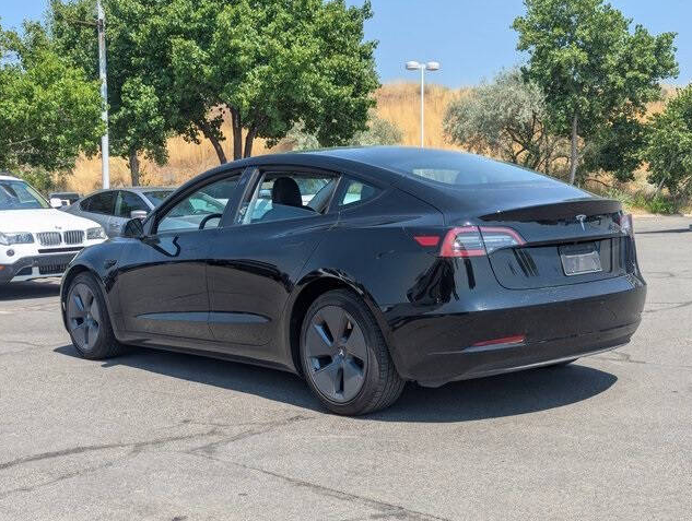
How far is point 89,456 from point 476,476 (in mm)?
2033

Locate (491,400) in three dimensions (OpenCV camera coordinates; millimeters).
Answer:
(903, 869, 6230)

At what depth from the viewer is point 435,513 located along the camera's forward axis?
4168mm

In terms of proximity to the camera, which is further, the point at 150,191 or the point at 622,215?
the point at 150,191

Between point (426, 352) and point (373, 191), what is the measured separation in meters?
1.10

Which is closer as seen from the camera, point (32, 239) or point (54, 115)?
point (32, 239)

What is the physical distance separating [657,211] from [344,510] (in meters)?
41.1

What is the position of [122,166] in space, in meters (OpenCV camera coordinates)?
(-15.35, -6.47, 69.07)

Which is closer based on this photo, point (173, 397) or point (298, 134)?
point (173, 397)

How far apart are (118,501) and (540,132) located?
48.0m

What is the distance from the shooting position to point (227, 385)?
7.05m

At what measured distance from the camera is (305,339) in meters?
6.13

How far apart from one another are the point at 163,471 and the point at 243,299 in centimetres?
185

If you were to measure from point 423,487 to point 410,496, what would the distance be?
0.14 meters

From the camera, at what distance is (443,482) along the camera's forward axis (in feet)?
15.1

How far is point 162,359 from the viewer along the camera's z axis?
26.7 ft

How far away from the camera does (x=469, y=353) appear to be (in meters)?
5.46

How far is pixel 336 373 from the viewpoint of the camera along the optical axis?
5.95 m

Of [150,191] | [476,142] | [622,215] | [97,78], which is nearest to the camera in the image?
[622,215]

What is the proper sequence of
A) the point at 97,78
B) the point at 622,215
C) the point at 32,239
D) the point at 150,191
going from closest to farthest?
the point at 622,215 < the point at 32,239 < the point at 150,191 < the point at 97,78

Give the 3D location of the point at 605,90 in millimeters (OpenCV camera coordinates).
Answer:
(11129, -7326, 43084)

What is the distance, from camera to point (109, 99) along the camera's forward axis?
35720 millimetres

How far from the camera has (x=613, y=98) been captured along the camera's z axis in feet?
142
